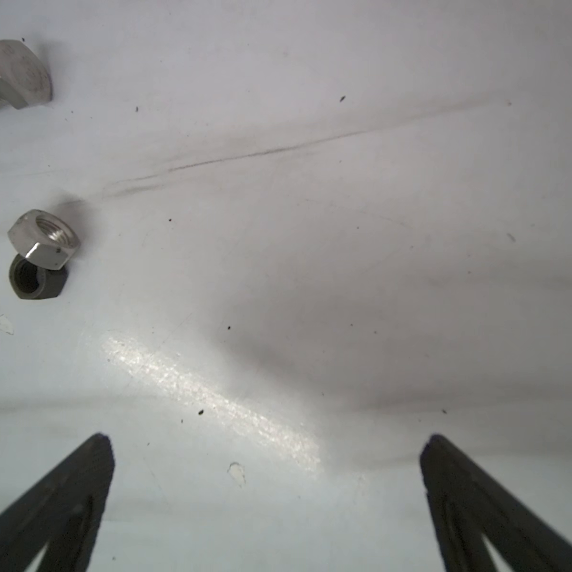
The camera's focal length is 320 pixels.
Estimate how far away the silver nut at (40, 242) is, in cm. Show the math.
True size ≈ 2.3 cm
Edges: (27, 259), (59, 219)
Size in the image = √((59 − 27)² + (259 − 219)²) = 51 px
Depth = focal length × true size / size in the image = 320 × 2.3 / 51 = 14.4 cm
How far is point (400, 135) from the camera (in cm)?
12.6
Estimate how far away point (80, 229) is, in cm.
15.3
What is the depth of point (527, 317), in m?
0.121
